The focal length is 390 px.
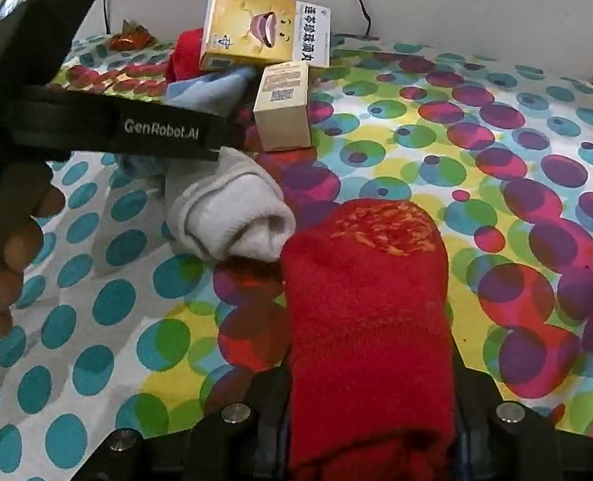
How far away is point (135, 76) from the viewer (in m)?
0.350

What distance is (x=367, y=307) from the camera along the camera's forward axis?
88 millimetres

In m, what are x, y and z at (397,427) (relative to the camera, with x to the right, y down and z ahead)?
(0.018, 0.035, 0.065)

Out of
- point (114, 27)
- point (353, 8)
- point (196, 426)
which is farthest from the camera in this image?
point (114, 27)

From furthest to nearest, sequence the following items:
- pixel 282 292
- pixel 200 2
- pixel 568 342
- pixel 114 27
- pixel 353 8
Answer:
pixel 114 27 → pixel 200 2 → pixel 353 8 → pixel 282 292 → pixel 568 342

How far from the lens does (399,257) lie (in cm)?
10.1

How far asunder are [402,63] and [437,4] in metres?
0.065

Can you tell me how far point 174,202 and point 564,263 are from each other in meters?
0.168

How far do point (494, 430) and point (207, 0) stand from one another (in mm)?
441

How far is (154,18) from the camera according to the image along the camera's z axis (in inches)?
15.92

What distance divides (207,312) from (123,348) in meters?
0.042

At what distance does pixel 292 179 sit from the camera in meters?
0.200

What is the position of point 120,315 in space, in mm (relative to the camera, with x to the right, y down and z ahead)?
(-81, 33, 162)

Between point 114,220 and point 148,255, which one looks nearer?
point 148,255

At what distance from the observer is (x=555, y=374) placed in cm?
10.7

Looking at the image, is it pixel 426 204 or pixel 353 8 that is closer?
pixel 426 204

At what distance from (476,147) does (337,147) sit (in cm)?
7.8

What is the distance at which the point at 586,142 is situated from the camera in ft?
0.599

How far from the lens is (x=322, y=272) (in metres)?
0.102

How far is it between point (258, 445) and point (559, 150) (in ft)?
0.706

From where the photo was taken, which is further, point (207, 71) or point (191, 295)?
point (207, 71)

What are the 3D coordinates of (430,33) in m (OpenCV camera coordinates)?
(0.107, -0.178, 0.282)

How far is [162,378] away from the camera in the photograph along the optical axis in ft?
0.454
